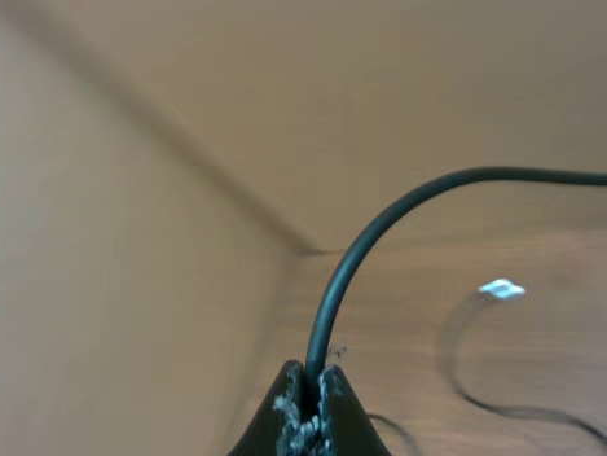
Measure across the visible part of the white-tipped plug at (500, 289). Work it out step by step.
Physical span ≈ 5.5 cm
Edge pixels: (479, 289), (524, 289)
Span in pixels = 524 - 479 = 45 px
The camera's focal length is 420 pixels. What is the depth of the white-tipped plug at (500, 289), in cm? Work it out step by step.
Distance = focal length * physical span / span in pixels = 420 * 5.5 / 45 = 51.3 cm
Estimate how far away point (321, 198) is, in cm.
67.2
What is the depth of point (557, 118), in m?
0.397
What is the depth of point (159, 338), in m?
0.633
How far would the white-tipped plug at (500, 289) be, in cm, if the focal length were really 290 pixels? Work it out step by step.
Distance = focal length * physical span / span in pixels = 290 * 5.5 / 45 = 35.4 cm
